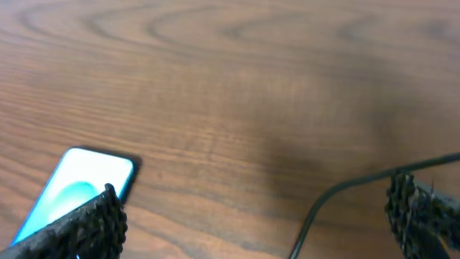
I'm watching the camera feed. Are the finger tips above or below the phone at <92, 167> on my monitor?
Below.
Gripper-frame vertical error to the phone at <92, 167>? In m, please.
Down: 0.074 m.
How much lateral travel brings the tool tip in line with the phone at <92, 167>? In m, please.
Left: 0.139 m.
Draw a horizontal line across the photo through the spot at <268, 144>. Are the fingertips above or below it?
Below.
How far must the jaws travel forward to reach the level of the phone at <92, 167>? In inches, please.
About 4.9 in.
